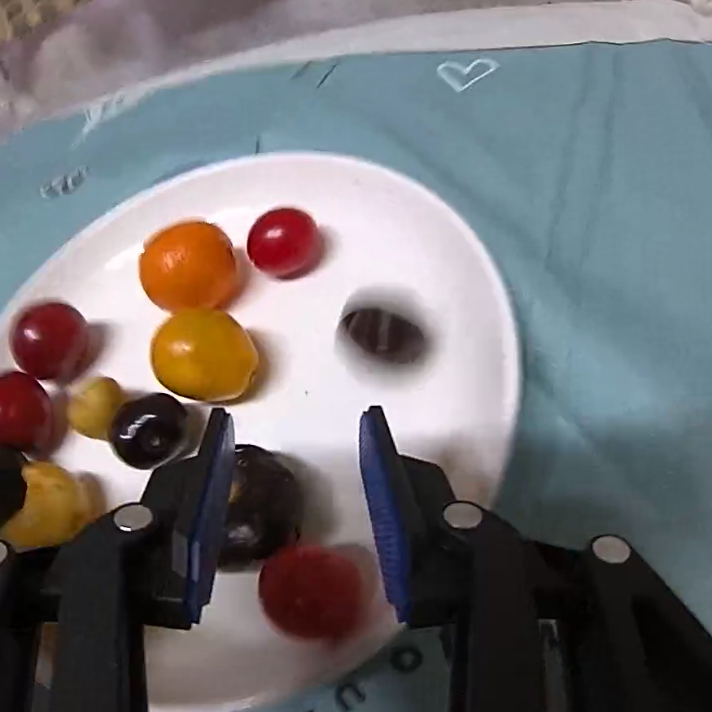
For a two-finger grasp, how wide is the dark plum near 383,334? (Unit: centimetres) Just the number.
2.1
Can you tell me which is farther away, the plate near 469,269 or the dark fruit near 258,505?
plate
Which one's nearer, the red fruit near 311,591 or the dark plum near 383,334?
red fruit
how far is the dark fruit near 258,505 from the dark plum near 383,334 in real life
(Unit: centimetres) Just the number.
7.5
